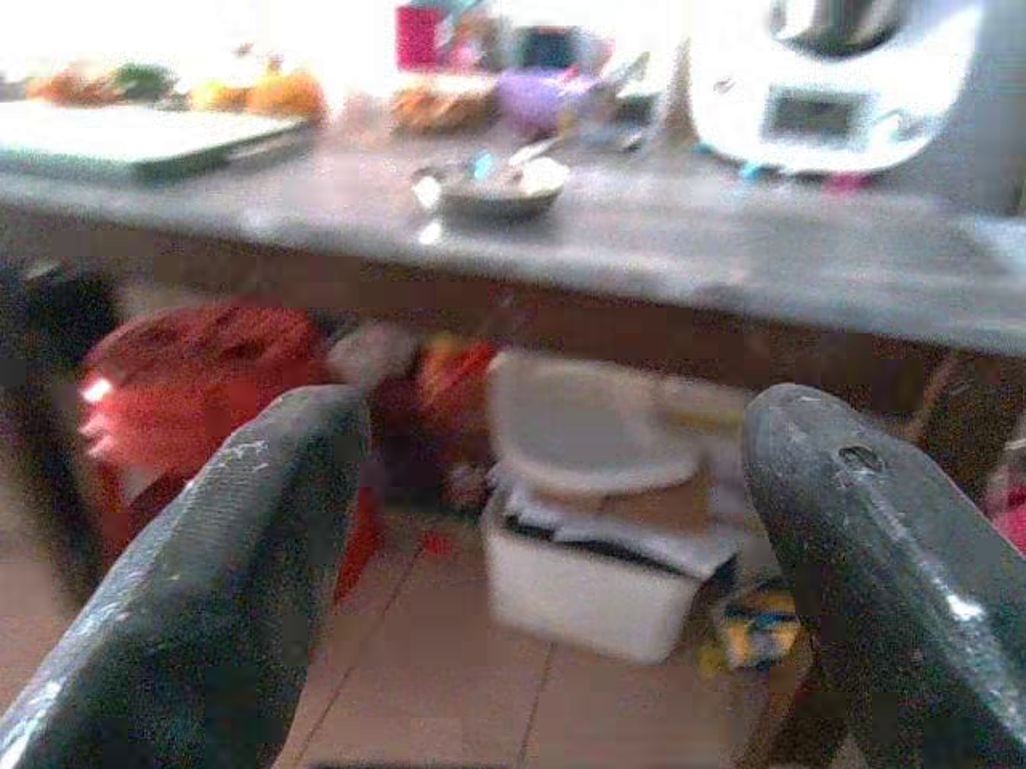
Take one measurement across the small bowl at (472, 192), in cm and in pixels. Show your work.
Actual size ≈ 12.2 cm
Endpoints: (418, 197), (563, 185)
Size in pixels = √((563 − 418)² + (197 − 185)²) = 145 px
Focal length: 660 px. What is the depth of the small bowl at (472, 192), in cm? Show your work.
Depth = focal length × actual size / size in pixels = 660 × 12.2 / 145 = 55.5 cm
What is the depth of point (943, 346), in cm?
42.1
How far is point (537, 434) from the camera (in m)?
1.01
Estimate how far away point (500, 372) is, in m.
1.14
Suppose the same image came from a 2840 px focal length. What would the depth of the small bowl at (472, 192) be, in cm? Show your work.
Depth = focal length × actual size / size in pixels = 2840 × 12.2 / 145 = 239.0 cm
